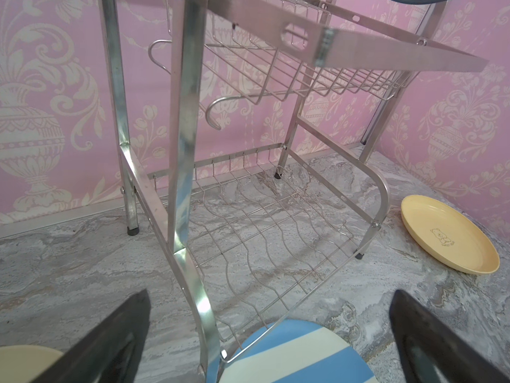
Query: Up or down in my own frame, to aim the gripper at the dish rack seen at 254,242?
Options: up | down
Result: down
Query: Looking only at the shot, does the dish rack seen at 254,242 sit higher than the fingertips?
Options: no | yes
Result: yes
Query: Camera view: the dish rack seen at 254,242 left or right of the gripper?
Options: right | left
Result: left
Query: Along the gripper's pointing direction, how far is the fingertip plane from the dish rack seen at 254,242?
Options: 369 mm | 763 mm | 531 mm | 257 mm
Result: 257 mm
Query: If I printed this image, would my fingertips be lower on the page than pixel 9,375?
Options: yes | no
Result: no
